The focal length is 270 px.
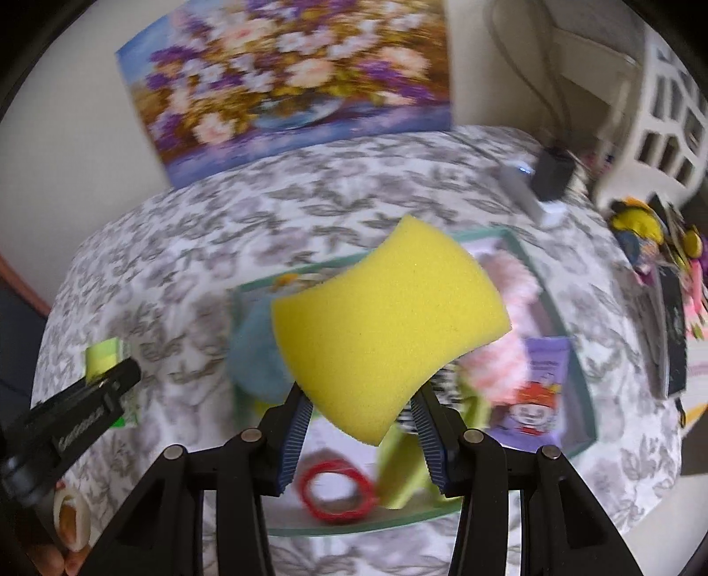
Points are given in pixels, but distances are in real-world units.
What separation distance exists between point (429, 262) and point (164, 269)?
0.399 meters

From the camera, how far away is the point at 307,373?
9.9 centimetres

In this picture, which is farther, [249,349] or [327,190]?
[327,190]

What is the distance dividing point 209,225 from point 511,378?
41.9 cm

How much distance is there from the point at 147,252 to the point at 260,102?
0.332 meters

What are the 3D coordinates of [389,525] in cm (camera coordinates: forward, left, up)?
(14.7, -2.1, -14.9)

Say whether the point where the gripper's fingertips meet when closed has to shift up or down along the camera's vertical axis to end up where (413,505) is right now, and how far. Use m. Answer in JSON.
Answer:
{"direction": "down", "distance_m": 0.114}

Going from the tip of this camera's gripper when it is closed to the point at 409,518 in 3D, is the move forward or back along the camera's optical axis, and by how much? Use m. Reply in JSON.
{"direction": "forward", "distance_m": 0.022}

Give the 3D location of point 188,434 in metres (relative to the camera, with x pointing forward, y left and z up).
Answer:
(0.218, 0.175, -0.126)

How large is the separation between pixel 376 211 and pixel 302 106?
264mm

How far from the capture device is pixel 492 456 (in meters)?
0.063

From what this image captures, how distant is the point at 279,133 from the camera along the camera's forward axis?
0.402 meters

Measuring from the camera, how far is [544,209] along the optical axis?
0.863 feet

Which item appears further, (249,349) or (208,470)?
(249,349)

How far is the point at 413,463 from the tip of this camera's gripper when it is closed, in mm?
93

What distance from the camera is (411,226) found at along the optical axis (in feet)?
0.404

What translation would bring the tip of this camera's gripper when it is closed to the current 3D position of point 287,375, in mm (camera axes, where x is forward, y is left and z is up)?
(60, 52, -10)

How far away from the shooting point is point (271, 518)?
174mm

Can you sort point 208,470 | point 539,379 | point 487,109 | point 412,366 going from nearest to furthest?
point 208,470 → point 412,366 → point 539,379 → point 487,109

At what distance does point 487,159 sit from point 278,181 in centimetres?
33.9

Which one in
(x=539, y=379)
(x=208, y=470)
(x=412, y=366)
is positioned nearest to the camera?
(x=208, y=470)

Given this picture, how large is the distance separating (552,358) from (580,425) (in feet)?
0.239

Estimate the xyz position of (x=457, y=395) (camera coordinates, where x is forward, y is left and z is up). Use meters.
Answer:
(0.170, -0.067, -0.057)

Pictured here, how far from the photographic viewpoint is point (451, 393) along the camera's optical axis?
0.170 meters

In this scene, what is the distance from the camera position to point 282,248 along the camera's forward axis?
311 millimetres

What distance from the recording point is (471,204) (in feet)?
1.018

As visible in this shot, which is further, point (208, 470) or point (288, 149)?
point (288, 149)
